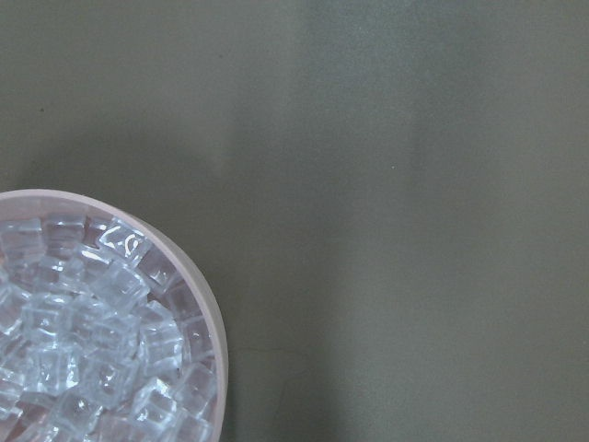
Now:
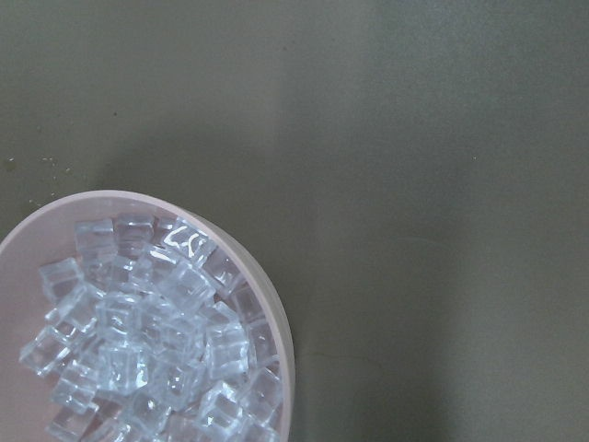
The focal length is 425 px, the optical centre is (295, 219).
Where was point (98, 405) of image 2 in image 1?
[22, 410]
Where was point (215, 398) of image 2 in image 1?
[149, 394]
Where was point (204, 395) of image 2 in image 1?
[137, 392]
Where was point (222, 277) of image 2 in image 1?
[157, 276]
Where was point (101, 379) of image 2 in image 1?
[28, 382]
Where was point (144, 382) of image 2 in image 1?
[75, 382]
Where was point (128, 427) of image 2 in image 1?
[56, 430]
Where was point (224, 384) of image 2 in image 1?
[158, 380]
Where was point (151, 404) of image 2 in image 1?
[81, 405]
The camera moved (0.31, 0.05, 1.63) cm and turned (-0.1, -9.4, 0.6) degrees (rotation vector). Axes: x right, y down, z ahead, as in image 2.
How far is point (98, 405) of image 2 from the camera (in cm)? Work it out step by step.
Same point in image 1: (22, 410)
Lens distortion: small
With the camera's turn undone = (22, 410) rotated by (0.1, 9.4, -0.6) degrees = (114, 395)
Disparity in x = 114 - 98 = 16 px
Pixels from centre = 114 - 295 = -181 px
Depth = (focal length · move right - pixels from centre · move ahead) / disparity = (425 · 0.31 - (-181) · 1.63) / 16 = (131.75 - (-295.03)) / 16 = 426.78 / 16 = 26.7 cm
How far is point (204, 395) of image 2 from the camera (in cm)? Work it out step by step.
Same point in image 1: (137, 392)
Lens distortion: small
With the camera's turn undone = (137, 392) rotated by (0.1, 9.4, -0.6) degrees = (214, 385)
Disparity in x = 214 - 204 = 10 px
Pixels from centre = 214 - 295 = -81 px
Depth = (focal length · move right - pixels from centre · move ahead) / disparity = (425 · 0.31 - (-81) · 1.63) / 10 = (131.75 - (-132.03)) / 10 = 263.78 / 10 = 26.4 cm
